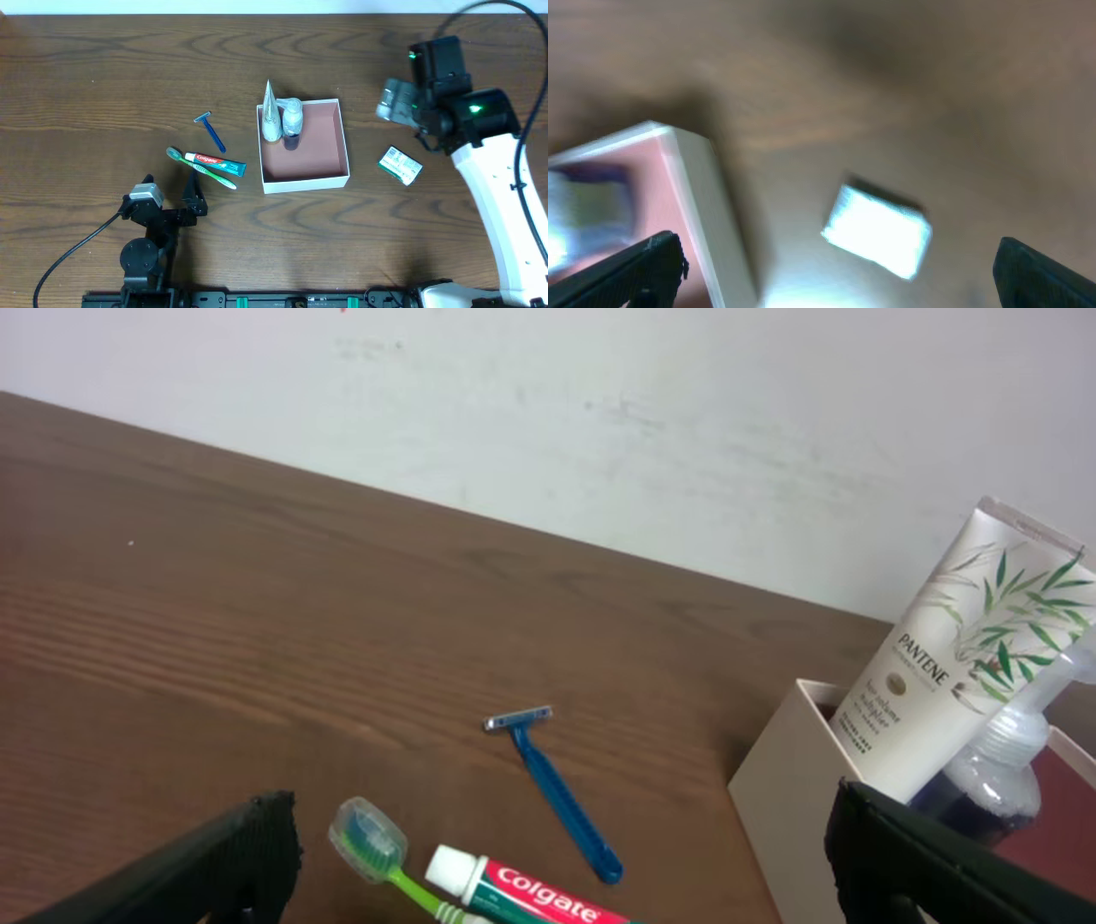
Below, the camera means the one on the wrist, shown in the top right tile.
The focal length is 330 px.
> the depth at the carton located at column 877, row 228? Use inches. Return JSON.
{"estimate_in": 13.3}
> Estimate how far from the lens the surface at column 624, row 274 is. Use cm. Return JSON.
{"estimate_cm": 7.6}
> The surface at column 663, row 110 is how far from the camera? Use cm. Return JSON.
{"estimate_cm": 35.6}
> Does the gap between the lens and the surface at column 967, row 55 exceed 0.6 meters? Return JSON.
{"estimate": false}
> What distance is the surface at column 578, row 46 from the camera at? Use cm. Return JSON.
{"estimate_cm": 36.4}
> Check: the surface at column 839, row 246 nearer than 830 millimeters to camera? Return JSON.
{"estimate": true}
